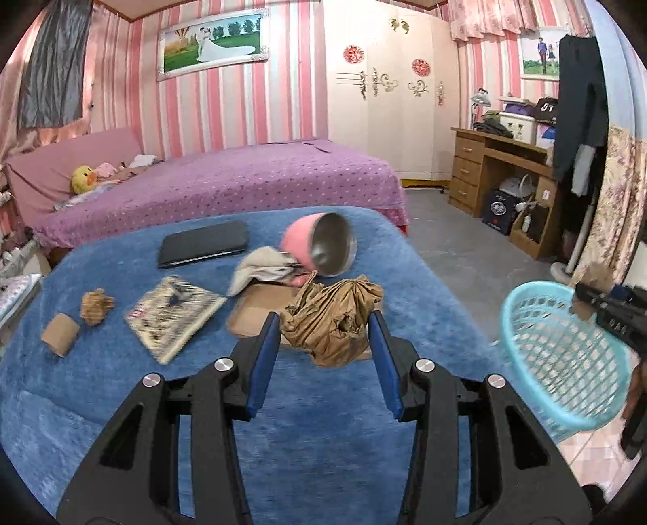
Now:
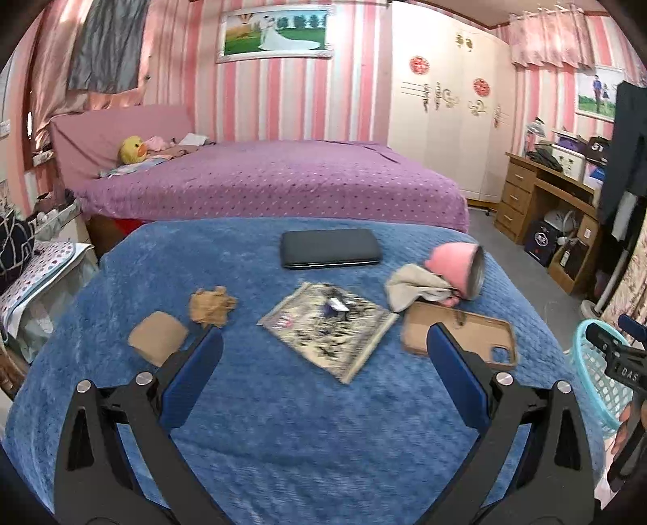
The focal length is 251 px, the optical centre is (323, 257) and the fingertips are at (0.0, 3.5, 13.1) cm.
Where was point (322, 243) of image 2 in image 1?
[193, 240]
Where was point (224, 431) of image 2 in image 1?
[84, 401]
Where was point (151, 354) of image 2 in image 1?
[54, 347]
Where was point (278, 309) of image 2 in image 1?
[138, 303]
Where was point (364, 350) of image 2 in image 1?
[183, 333]
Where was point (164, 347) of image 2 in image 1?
[61, 340]
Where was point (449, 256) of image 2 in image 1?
[297, 231]
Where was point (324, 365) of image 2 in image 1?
[150, 347]
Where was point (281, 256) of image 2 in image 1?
[158, 257]
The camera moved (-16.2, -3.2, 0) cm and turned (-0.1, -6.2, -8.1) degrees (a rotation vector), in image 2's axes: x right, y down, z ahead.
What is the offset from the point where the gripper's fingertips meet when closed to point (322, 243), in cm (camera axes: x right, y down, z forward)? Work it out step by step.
Match in image 1: (193, 240)
Lens distortion: too large to triangulate
Depth: about 38.7 cm
Right of the camera = (x - centre x) * depth / focal length = (322 - 323) * 38.7 / 251 = -0.2 cm
Down from the camera = (y - centre y) * depth / focal length = (243 - 257) * 38.7 / 251 = -2.2 cm
From the fingertips = (right, down, depth) - fingertips = (-0.2, -2.2, 38.7) - (0.0, 3.5, 13.1) = (-0.2, -5.7, 25.6) cm
Is that point where the fingertips would close? no
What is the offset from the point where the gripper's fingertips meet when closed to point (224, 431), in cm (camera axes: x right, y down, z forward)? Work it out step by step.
Match in image 1: (84, 401)
Lens distortion: too large to triangulate
Depth: about 15.4 cm
Right of the camera: about -8.0 cm
Down from the camera: about 14.2 cm
From the fingertips = (right, down, depth) - fingertips = (-8.0, 14.2, 15.4) - (0.0, 3.5, 13.1) = (-8.0, 10.7, 2.3) cm
Is that point where the fingertips would close? no
